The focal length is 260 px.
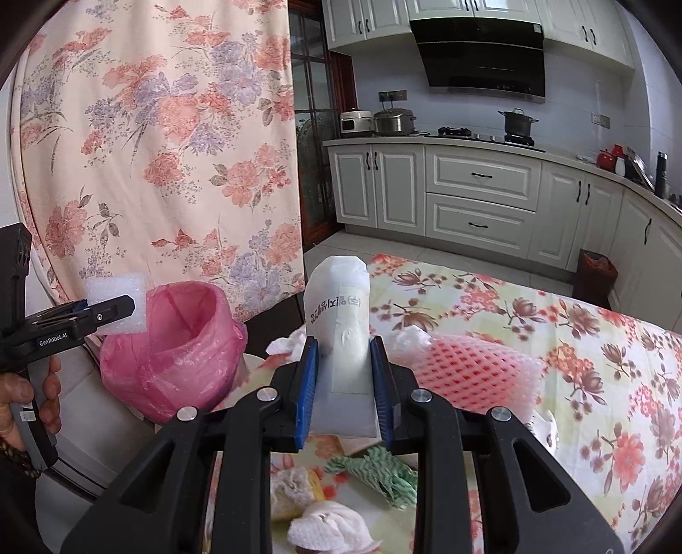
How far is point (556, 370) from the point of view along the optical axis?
25.2 centimetres

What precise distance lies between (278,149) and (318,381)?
0.67m

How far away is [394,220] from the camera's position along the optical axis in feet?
6.11

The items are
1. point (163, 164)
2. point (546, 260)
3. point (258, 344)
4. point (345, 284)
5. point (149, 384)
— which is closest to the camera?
point (345, 284)

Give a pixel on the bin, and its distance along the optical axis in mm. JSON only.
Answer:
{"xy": [171, 362], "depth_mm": 243}

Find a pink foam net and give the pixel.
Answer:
(473,375)

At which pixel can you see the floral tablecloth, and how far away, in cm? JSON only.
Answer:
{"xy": [554, 324], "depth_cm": 31.8}

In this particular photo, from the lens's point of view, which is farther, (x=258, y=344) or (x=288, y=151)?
(x=258, y=344)

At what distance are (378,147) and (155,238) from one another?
157.4 cm

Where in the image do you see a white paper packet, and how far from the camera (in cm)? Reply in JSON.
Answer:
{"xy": [341, 315], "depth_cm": 11.8}

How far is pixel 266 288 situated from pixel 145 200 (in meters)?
0.41

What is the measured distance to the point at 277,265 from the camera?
2.401ft

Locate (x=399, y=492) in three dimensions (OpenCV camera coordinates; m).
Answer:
(0.047, 0.177, 0.164)

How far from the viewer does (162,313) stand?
416 millimetres

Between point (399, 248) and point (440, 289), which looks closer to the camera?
point (440, 289)

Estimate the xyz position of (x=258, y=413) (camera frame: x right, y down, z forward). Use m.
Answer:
(-0.025, 0.039, 0.068)

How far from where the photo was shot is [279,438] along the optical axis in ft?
0.21

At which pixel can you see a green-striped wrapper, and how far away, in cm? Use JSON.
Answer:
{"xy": [380, 469], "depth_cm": 18.3}

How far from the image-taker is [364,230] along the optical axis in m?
2.10

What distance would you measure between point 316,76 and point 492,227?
6.084 ft

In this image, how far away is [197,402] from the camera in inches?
10.83

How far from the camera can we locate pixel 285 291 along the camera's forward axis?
780 millimetres
